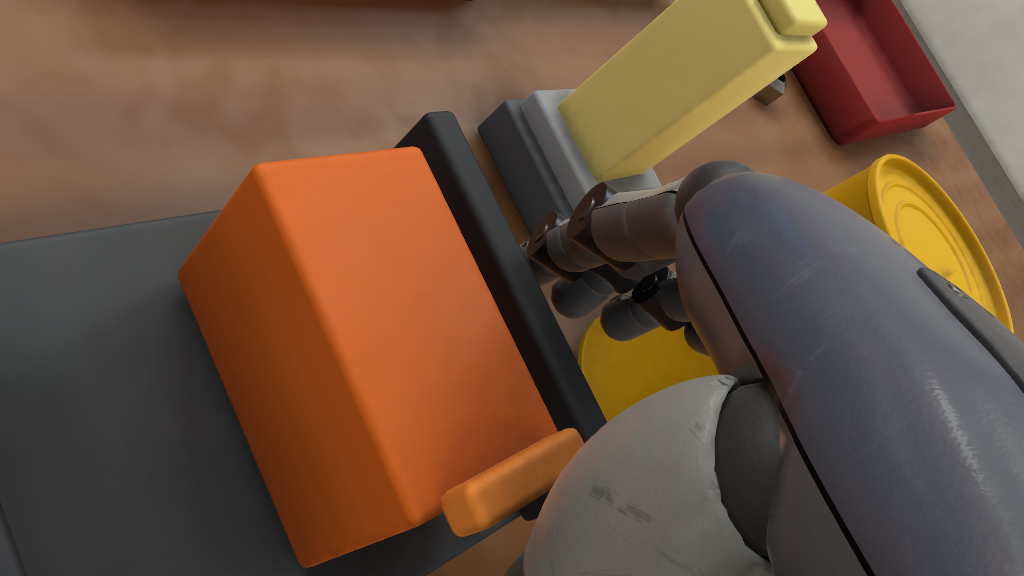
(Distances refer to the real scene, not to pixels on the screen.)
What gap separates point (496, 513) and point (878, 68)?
0.721m

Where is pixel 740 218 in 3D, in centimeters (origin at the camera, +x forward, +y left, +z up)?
(11.9, -3.5, 1.1)

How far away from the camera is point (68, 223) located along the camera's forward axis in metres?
0.209

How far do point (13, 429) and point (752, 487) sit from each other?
0.426 feet

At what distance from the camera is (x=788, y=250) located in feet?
0.355

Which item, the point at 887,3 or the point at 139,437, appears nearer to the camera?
the point at 139,437

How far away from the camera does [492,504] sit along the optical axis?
0.126 meters

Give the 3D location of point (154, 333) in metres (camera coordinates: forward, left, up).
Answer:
(0.165, 0.076, -0.010)

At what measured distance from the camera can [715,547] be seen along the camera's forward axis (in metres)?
0.094

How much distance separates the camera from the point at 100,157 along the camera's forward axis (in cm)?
22.2

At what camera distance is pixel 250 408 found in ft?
0.520

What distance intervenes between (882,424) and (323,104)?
0.794 ft

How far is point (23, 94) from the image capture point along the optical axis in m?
0.216

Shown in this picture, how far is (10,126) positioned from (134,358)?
0.096 meters

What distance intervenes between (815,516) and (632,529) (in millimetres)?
25

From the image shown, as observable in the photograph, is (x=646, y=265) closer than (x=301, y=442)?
No

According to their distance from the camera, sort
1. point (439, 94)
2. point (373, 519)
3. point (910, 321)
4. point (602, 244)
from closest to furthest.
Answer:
point (910, 321) < point (373, 519) < point (602, 244) < point (439, 94)

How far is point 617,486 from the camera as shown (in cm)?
10.1

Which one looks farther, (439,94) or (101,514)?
(439,94)

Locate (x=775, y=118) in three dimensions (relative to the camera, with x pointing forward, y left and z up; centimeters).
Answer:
(52.9, -18.0, 11.6)

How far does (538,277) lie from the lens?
0.706 ft

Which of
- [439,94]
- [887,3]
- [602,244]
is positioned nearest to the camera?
[602,244]

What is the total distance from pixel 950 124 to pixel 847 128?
14.270ft
